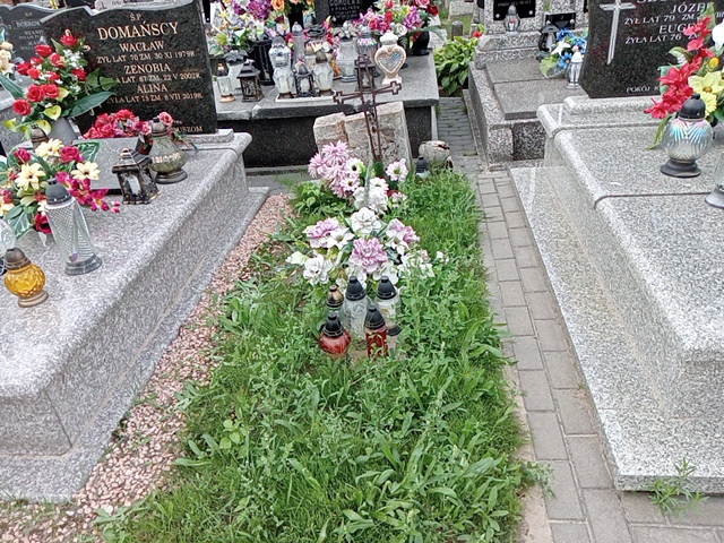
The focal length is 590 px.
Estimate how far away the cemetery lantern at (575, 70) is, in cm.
414.4
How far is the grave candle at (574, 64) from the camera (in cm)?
414.4
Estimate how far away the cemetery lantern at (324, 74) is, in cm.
397.0
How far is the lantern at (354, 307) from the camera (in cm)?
209.2
